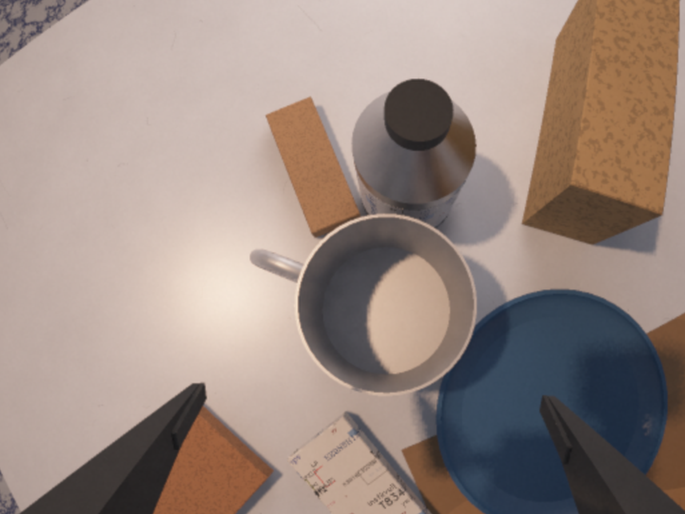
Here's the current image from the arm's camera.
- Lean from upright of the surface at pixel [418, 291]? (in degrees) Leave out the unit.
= 90
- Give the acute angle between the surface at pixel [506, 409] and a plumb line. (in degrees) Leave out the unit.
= 90
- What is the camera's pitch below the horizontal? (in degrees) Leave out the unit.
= 81
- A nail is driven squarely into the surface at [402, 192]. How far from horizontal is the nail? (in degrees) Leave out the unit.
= 32
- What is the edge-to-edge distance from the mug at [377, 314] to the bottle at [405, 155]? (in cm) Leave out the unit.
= 0.5
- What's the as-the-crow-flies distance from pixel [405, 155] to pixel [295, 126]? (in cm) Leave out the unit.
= 14.3
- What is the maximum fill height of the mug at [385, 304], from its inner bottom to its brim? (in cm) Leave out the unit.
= 9.1
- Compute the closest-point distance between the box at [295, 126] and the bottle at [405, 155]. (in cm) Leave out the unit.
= 0.4
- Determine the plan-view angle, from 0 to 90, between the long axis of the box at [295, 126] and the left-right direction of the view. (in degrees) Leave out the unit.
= 68
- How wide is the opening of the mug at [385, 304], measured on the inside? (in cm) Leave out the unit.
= 8.8
